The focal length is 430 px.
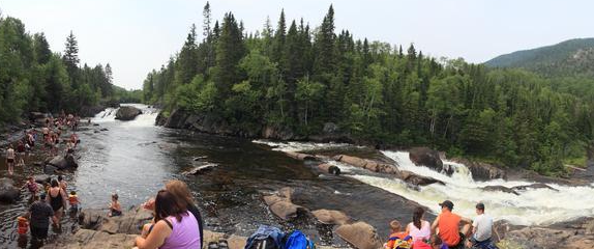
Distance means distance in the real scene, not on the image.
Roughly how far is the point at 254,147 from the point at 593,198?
32241 mm

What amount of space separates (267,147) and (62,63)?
54.3 metres

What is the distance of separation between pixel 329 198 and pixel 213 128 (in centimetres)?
4170

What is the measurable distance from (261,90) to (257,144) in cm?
1495

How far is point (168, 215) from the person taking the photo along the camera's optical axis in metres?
6.98

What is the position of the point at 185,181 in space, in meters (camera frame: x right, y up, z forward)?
(-6.11, -3.25, 26.87)

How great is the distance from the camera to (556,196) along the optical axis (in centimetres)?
2830

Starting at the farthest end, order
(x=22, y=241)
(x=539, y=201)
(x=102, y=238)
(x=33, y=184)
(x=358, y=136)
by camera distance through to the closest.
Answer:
(x=358, y=136), (x=539, y=201), (x=33, y=184), (x=22, y=241), (x=102, y=238)

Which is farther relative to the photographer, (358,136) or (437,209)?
(358,136)

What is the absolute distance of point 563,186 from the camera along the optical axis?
1344 inches

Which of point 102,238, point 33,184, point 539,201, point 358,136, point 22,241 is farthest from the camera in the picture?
point 358,136

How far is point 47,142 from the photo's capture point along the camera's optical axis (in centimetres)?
3855

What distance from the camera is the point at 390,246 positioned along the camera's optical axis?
10376 mm

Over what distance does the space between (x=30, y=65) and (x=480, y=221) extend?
3117 inches

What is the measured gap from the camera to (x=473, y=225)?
480 inches

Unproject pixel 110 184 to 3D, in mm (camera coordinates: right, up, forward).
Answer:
(-9911, -3274, 26523)

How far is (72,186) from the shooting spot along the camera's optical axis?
83.5ft

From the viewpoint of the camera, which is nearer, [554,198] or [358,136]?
[554,198]

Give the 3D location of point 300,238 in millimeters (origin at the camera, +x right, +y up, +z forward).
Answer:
(135, -2284, 8911)

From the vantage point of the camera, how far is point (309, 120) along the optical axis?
2456 inches

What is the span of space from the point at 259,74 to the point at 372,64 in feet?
73.8

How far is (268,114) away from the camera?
62.3 m
